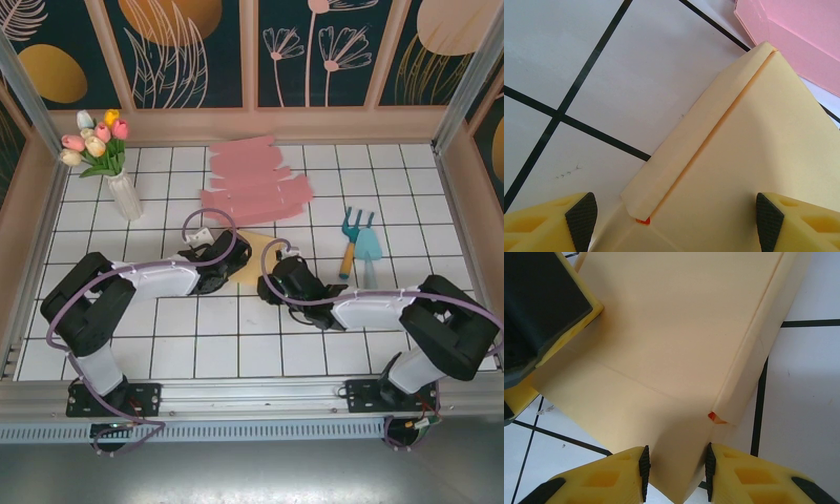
I'm the arm. In my wrist camera, how far is the box near <672, 346> above or below where I'm pointing in meters?
Answer: I'd say 0.040 m up.
What left-right shift would put the TCP in line with the box near <672, 346> in meters?
Answer: About 0.002 m left.
In the direction the fingers point, how far is the box near <672, 346> ahead of the jaws in meters?
Answer: 0.034 m forward.
